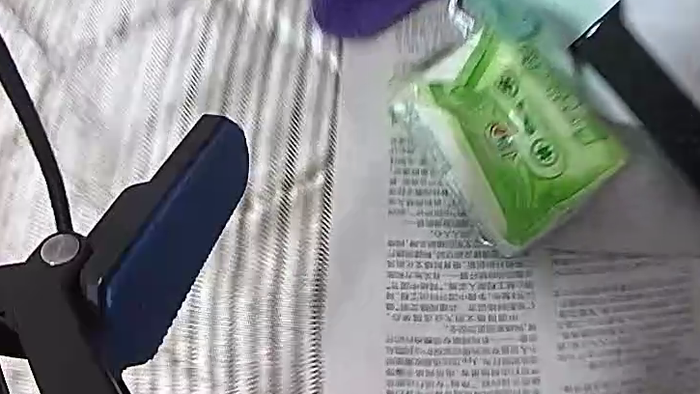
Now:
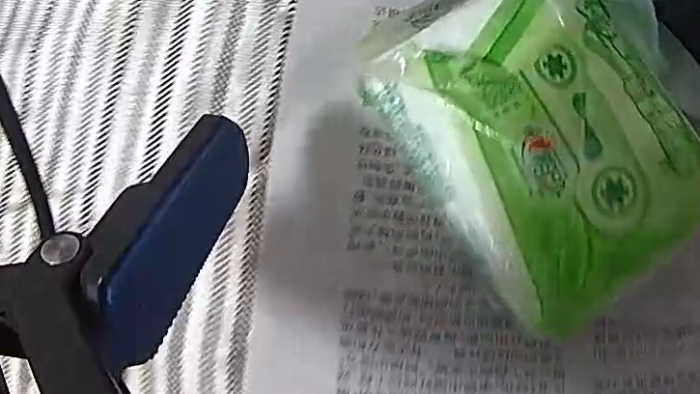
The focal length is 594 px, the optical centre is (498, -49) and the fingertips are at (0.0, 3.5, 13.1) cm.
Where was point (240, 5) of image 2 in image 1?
[303, 69]
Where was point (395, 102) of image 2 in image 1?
[412, 116]
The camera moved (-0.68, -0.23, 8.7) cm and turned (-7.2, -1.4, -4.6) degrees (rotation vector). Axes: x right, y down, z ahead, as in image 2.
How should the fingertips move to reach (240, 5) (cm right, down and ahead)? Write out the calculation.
In image 1: (303, 69)
Lens distortion: large, but it has little effect on this depth
Corrected for the turn = (303, 69) rotated by (7.2, 1.4, 4.6) degrees = (316, -23)
Shift in x = 316 − 240 = 76 px
Pixels from centre = 316 − 498 = -182 px
Depth = (focal length × move right − pixels from centre × move ahead) / shift = (594 × (-0.68) − (-182) × 8.7) / 76 = (-403.92 − (-1583.4)) / 76 = 1179.48 / 76 = 15.5 cm
Right of the camera ≈ -7.2 cm
Down from the camera ≈ 1.5 cm
From the fingertips = (right, down, depth) − fingertips = (-7.2, 1.5, 15.5) − (0.0, 3.5, 13.1) = (-7.2, -2.0, 2.4) cm
Is that point where the fingertips would close? no
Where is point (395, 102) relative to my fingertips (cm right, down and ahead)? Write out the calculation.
In image 1: (412, 116)
Lens distortion: small
Corrected for the turn = (412, 116) rotated by (7.2, 1.4, 4.6) degrees = (419, 31)
Shift in y = 31 − 102 = -71 px
Pixels from centre = 31 − (-49) = 80 px
Depth = (focal length × move down − pixels from centre × move ahead) / shift = (594 × (-0.23) − 80 × 8.7) / (-71) = (-136.62 − 696) / (-71) = -832.62 / (-71) = 11.7 cm
Right of the camera = (x − centre x) × depth / focal length = (395 − 498) × 11.7 / 594 = -2.0 cm
Down from the camera = (y − centre y) × depth / focal length = (102 − (-49)) × 11.7 / 594 = 3.0 cm
From the fingertips = (right, down, depth) − fingertips = (-2.0, 3.0, 11.7) − (0.0, 3.5, 13.1) = (-2.0, -0.5, -1.4) cm
Is that point where the fingertips would close? maybe
